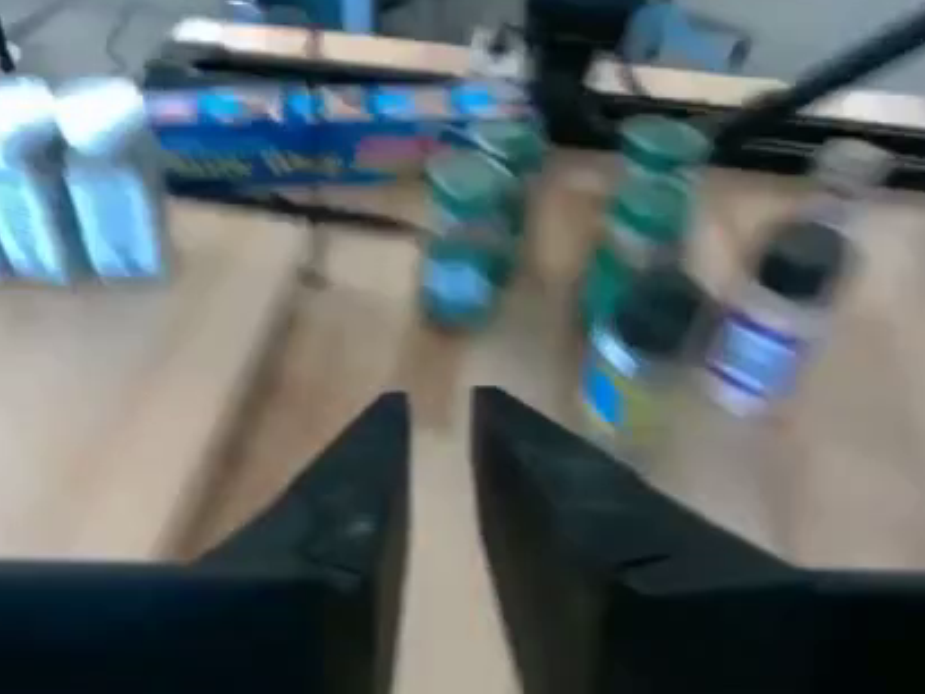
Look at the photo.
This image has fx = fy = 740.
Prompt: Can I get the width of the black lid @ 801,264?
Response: To grasp the black lid @ 801,264, the gripper must open about 36 mm.

